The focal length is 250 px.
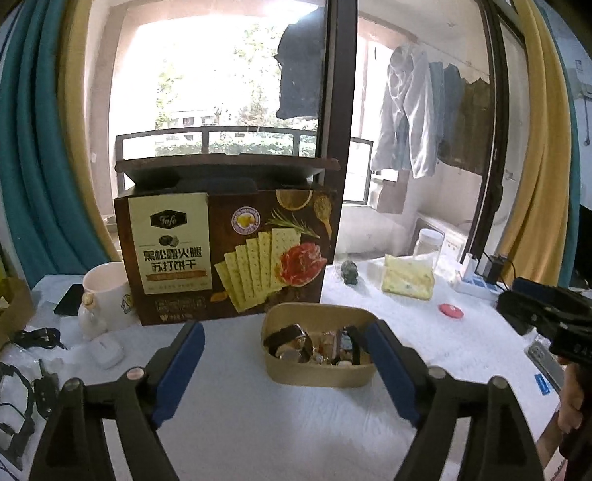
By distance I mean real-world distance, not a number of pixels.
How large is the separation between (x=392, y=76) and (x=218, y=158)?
1.57 metres

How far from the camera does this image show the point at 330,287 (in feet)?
1.65

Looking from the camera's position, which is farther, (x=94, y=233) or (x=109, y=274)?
(x=94, y=233)

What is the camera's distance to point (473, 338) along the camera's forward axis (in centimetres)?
35.2

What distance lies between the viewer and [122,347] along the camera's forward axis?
0.26 m

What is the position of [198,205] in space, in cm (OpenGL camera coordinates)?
(-12.5, 4.7, -29.6)

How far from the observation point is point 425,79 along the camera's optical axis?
1.05 m

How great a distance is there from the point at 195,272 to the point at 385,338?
30.3 centimetres

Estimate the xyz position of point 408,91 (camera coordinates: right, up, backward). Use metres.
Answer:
(0.687, 0.916, -1.174)

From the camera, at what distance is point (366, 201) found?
2352 millimetres

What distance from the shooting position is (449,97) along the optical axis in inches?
42.75

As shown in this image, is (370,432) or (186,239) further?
(186,239)

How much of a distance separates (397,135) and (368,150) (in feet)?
2.36

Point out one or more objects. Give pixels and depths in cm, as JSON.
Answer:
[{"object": "white mug", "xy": [106, 299], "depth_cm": 28.1}, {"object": "tall cracker box", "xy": [223, 259], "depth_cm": 34.1}, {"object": "tan oval bowl", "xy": [319, 377], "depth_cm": 26.2}]

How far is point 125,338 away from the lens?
29.3 centimetres

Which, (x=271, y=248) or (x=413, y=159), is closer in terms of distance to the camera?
(x=271, y=248)

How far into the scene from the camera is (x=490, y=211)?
863 mm

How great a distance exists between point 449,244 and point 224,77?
6.904 feet
